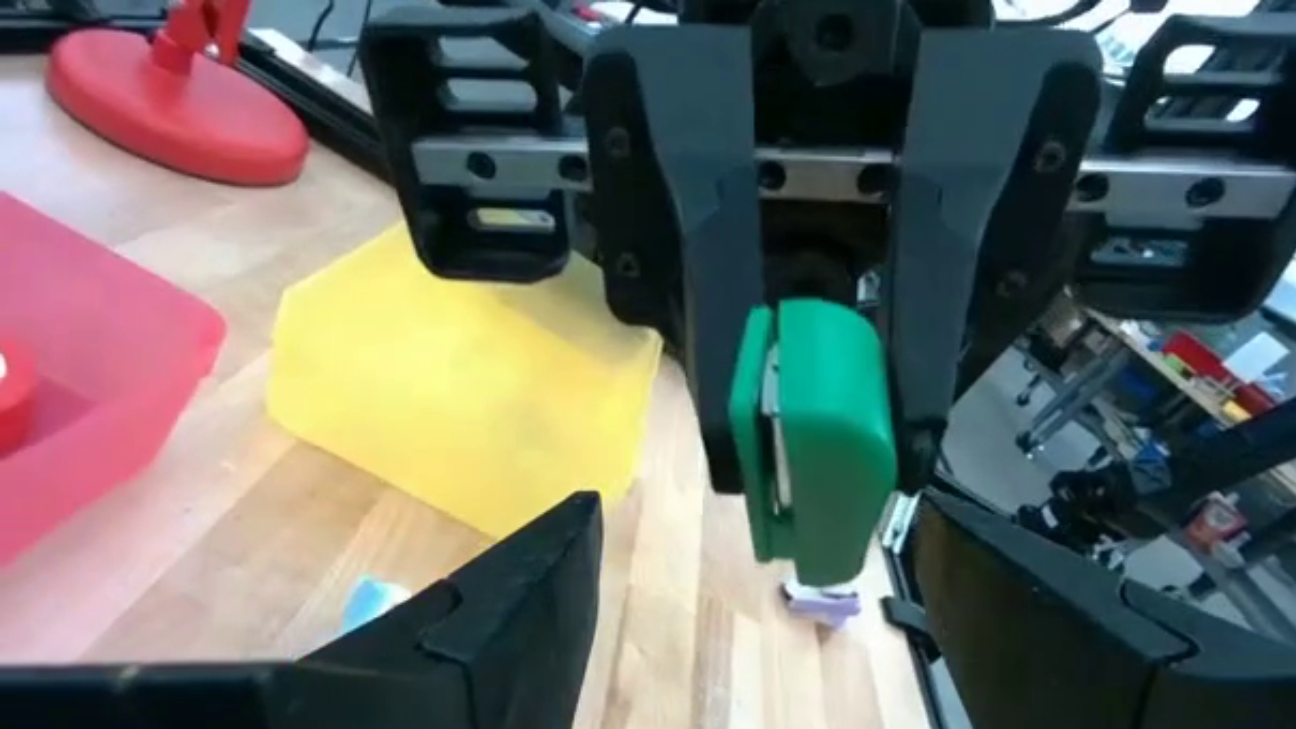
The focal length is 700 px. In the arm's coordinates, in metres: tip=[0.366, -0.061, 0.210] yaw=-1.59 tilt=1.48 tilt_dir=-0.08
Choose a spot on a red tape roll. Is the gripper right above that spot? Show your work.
Red tape roll: pixel (16, 363)
Where the gripper would land: (755, 513)
Offset right in the picture ≈ -0.201 m
Offset up in the picture ≈ 0.149 m
Picture right, in the arm's axes = (cos(yaw), sin(yaw)) = (cos(-1.59), sin(-1.59)) = (-0.019, -1.000)
Picture up, in the arm's axes = (-sin(yaw), cos(yaw)) = (1.000, -0.019)
Move = offset right * picture right + offset up * picture up = -0.201 * (-0.019, -1.000) + 0.149 * (1.000, -0.019) = (0.153, 0.198) m
New position = tip + move = (0.366, -0.061) + (0.153, 0.198) = (0.519, 0.137) m
Length of the move = sqrt(0.153^2 + 0.198^2) = 0.250 m
Lined up (within 0.02 m)? 0.250 >= 0.02, so no
